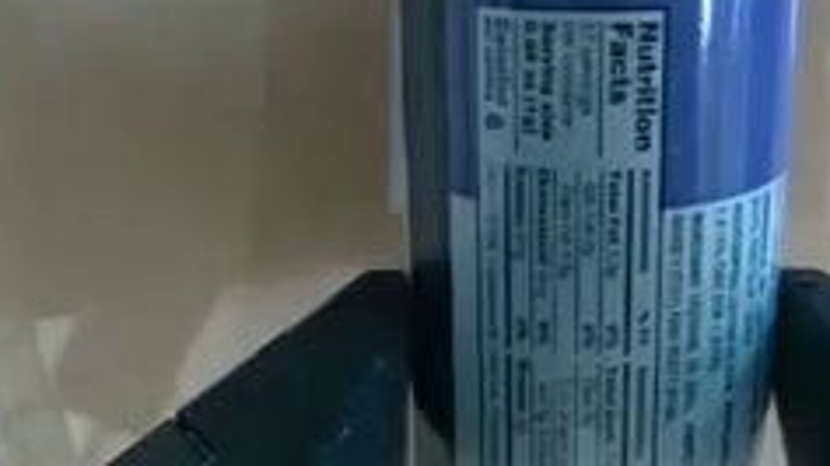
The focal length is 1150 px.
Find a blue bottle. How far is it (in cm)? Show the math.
Position in the image: (597, 320)
Endpoints: (411, 329), (775, 329)
Apparent size = 775 - 411 = 364 px
Actual size ≈ 3.0 cm
Distance = focal length · actual size / apparent size = 1150 · 3.0 / 364 = 9.5 cm
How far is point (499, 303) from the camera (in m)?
0.089
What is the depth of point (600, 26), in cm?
8.1
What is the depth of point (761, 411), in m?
0.097
